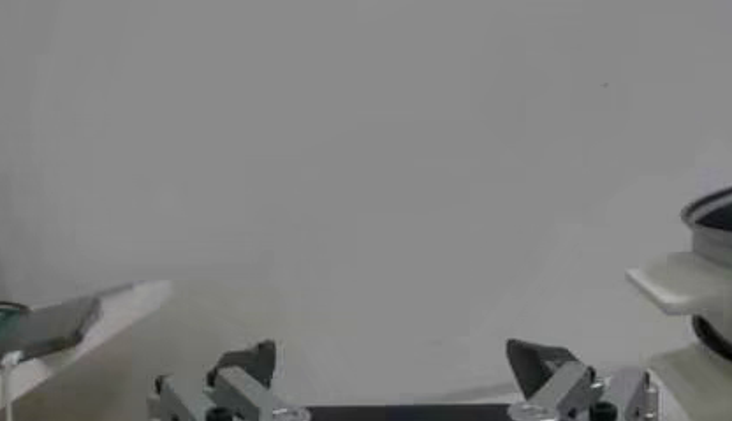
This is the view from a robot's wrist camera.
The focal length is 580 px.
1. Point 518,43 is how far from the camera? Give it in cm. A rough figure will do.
64
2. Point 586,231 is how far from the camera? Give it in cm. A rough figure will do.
65
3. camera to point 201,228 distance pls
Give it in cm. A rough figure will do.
71
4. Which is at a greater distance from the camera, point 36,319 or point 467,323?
point 467,323
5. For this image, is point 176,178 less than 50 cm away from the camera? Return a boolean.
false
